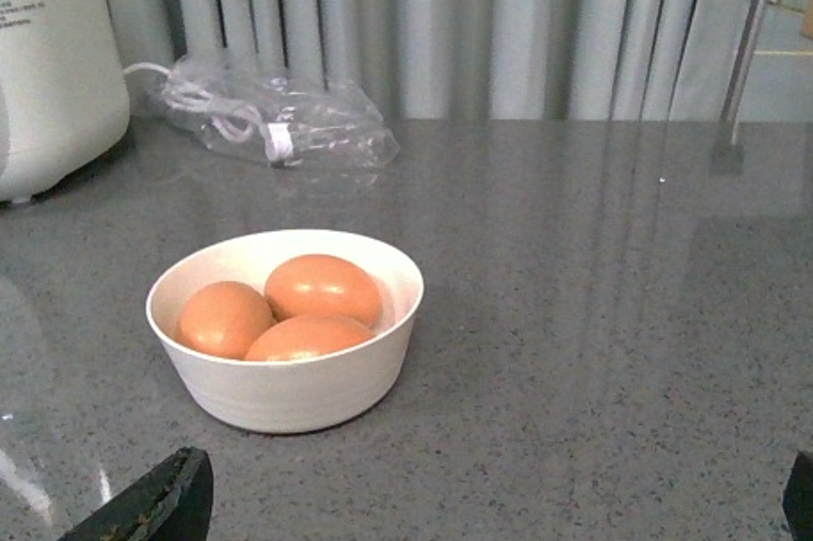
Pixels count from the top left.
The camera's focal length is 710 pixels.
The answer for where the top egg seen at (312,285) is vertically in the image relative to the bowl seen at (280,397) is up.
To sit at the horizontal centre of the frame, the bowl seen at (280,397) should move right.
